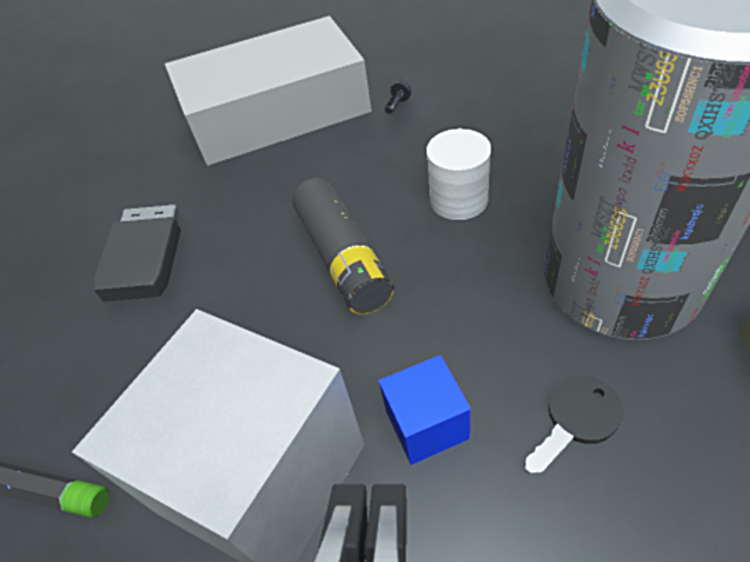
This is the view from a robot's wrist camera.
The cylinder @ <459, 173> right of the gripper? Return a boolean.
True
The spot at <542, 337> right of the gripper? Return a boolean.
True
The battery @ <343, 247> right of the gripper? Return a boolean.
False
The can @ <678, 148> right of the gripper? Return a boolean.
True
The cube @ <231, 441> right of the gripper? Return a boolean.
False
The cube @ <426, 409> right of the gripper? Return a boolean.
True
